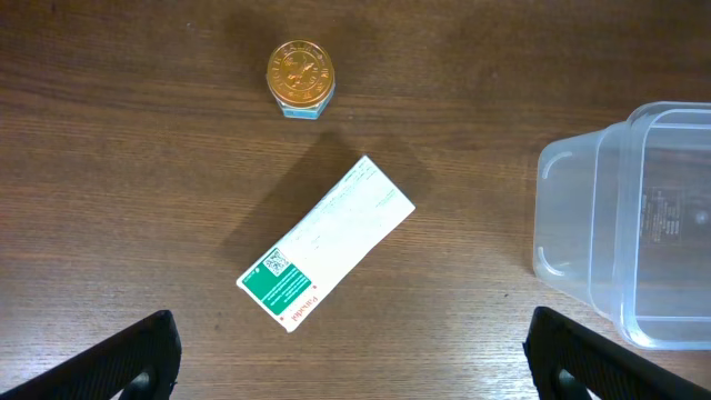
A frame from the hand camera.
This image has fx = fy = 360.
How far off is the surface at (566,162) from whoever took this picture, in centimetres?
28.2 centimetres from the camera.

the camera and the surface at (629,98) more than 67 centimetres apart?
no

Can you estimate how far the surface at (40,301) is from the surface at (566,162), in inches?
15.7 inches

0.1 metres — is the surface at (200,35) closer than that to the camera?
no

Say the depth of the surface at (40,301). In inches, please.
Estimated at 9.8 inches.

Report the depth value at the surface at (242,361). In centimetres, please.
The surface at (242,361) sits about 26.6 centimetres away.

